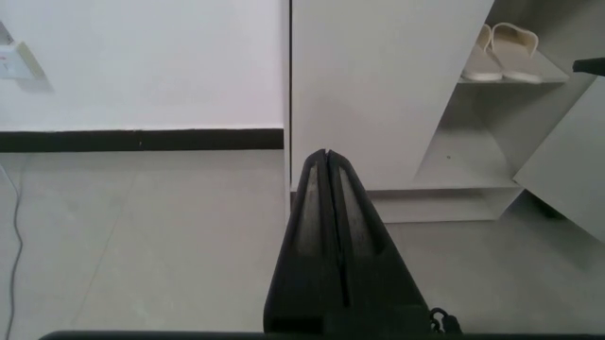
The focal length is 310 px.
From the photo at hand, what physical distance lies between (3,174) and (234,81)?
55.0cm

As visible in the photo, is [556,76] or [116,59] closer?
[556,76]

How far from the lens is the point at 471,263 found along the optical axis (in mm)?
566

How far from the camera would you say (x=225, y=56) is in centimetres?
55.5

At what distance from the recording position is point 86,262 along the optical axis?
543 millimetres

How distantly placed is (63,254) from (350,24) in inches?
24.39

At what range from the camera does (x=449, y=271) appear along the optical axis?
0.56 metres

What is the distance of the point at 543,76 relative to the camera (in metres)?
0.42

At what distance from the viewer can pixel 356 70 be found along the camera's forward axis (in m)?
0.35

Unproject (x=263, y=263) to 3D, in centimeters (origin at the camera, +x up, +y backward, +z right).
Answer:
(-16.6, -55.1, -6.5)

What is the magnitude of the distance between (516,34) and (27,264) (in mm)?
914

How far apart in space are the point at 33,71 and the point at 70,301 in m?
0.41

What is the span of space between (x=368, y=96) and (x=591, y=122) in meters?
0.31

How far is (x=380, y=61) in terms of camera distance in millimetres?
341

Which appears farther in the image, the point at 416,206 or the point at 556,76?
the point at 416,206

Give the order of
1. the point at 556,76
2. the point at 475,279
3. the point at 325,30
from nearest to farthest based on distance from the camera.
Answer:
the point at 325,30
the point at 556,76
the point at 475,279

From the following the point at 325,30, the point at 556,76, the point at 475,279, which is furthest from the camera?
the point at 475,279

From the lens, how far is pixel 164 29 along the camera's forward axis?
0.52 metres

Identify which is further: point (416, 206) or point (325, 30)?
point (416, 206)

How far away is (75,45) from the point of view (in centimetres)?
53.0

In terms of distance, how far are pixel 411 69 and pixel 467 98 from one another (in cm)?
39.1

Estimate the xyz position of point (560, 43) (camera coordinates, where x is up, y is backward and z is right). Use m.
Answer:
(0.189, -0.439, 0.386)

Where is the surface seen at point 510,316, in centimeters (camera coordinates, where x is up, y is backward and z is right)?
(-24.7, -50.5, 36.1)
